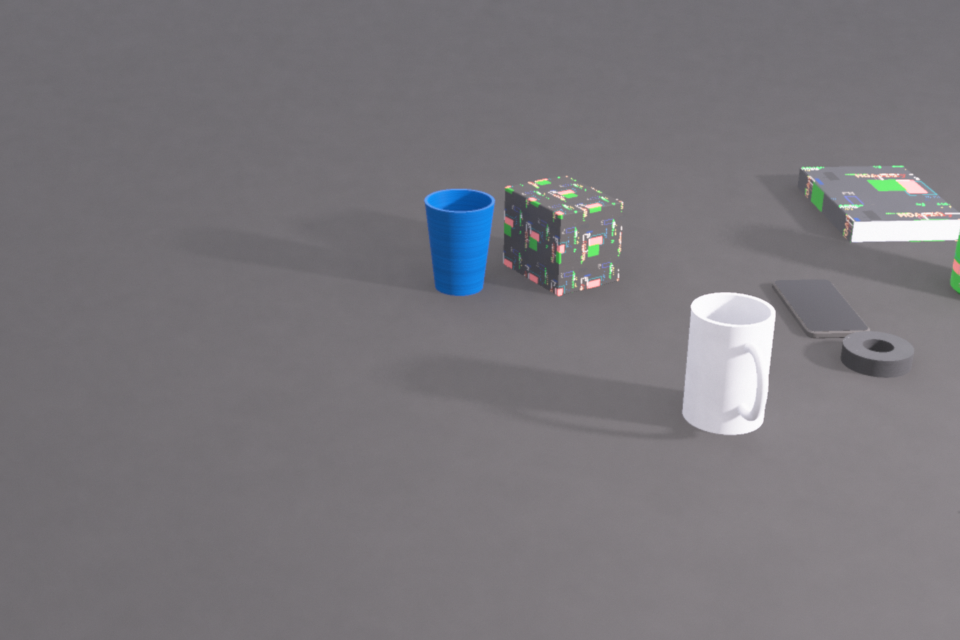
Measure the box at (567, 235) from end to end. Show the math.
Real span ≈ 14.2 cm
Endpoints: (504, 234), (620, 236)
Span in the image = √((620 - 504)² + (236 - 234)²) = 116 px
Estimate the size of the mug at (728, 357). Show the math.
Real span ≈ 13.4 cm
Endpoints: (722, 433), (734, 294)
Span in the image = √((734 - 722)² + (433 - 294)²) = 140 px
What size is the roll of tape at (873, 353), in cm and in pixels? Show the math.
Real span ≈ 6.9 cm
Endpoints: (842, 349), (912, 359)
Span in the image = √((912 - 842)² + (359 - 349)²) = 71 px
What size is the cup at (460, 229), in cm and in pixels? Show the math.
Real span ≈ 12.5 cm
Endpoints: (460, 189), (460, 295)
Span in the image = 295 - 189 = 106 px
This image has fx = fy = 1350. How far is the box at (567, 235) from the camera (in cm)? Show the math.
Depth = focal length · real span / span in the image = 1350 · 14.2 / 116 = 165.3 cm
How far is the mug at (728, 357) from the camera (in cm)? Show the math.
Depth = focal length · real span / span in the image = 1350 · 13.4 / 140 = 129.2 cm
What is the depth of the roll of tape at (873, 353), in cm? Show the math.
Depth = focal length · real span / span in the image = 1350 · 6.9 / 71 = 131.2 cm
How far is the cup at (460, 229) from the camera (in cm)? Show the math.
Depth = focal length · real span / span in the image = 1350 · 12.5 / 106 = 159.2 cm
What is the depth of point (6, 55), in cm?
255.8
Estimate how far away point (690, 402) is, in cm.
127.4
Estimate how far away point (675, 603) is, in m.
1.024
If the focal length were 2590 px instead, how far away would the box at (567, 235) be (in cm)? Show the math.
Depth = focal length · real span / span in the image = 2590 · 14.2 / 116 = 317.1 cm
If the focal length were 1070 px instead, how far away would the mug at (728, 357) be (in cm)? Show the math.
Depth = focal length · real span / span in the image = 1070 · 13.4 / 140 = 102.4 cm
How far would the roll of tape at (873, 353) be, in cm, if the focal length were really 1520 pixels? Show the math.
Depth = focal length · real span / span in the image = 1520 · 6.9 / 71 = 147.7 cm
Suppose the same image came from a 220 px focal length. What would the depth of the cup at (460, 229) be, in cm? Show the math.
Depth = focal length · real span / span in the image = 220 · 12.5 / 106 = 25.9 cm
